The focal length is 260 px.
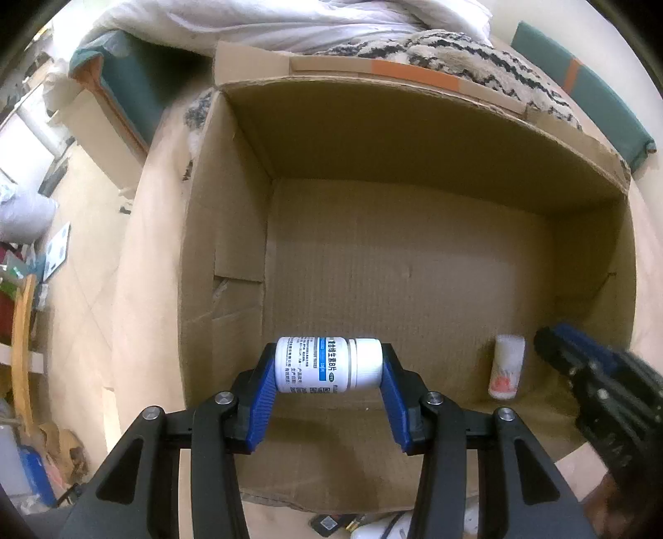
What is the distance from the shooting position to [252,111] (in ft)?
0.313

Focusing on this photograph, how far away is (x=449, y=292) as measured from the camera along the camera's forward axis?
181mm

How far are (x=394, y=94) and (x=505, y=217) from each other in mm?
164

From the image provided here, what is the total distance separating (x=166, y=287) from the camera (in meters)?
0.203

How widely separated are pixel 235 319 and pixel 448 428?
0.364 feet

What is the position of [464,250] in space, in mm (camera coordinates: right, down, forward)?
(107, -25, 182)

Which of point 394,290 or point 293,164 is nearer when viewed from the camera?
point 293,164

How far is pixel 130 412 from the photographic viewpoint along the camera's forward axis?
0.545ft

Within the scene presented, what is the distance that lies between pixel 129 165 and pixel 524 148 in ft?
2.843

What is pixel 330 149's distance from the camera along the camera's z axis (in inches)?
5.34

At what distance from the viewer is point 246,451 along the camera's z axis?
60 millimetres

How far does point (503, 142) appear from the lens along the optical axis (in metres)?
0.097

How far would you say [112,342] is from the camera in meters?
0.194

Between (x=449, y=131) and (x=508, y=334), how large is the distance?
171mm

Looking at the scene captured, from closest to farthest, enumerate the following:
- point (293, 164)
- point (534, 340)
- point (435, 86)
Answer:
point (293, 164)
point (534, 340)
point (435, 86)

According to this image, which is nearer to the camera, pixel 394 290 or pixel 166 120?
pixel 394 290

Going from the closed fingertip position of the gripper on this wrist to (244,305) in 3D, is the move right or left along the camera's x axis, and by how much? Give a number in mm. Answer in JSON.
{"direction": "left", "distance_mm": 49}

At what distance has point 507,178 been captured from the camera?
5.29 inches

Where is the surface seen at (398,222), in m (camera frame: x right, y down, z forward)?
(0.052, -0.044, 0.182)

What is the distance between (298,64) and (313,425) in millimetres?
326

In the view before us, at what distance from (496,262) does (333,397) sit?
0.561 feet

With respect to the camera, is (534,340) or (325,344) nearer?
(325,344)

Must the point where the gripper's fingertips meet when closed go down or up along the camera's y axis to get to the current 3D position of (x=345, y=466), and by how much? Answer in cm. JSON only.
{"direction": "down", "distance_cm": 6.5}

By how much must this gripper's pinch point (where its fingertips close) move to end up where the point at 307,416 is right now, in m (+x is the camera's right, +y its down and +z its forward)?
(-0.015, 0.062, 0.036)

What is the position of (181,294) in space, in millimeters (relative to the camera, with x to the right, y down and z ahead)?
(-50, 4, 77)

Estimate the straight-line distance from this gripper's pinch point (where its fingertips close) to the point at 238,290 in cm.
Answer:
5.7

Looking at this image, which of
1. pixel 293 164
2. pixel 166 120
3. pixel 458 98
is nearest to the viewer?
pixel 458 98
